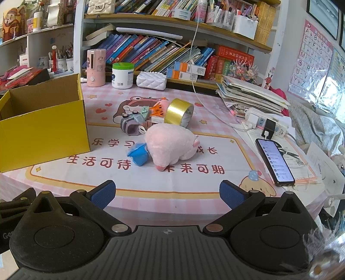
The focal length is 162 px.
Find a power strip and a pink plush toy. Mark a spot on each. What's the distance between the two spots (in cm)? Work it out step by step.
Power strip: at (281, 130), depth ≈ 46.7 cm
Pink plush toy: at (170, 146), depth ≈ 28.2 cm
Difference across the image ≈ 40.3 cm
Depth difference = 46.7 − 28.2 = 18.5 cm
Straight-line distance = √(difference across the image² + depth difference²) = √(40.3² + 18.5²) = 44.3 cm
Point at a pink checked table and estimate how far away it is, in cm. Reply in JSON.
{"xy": [215, 206], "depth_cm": 25.7}
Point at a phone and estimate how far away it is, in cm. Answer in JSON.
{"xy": [275, 161], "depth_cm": 34.6}
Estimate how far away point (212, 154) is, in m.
0.369
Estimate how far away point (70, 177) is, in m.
0.253
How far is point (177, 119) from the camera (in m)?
0.373
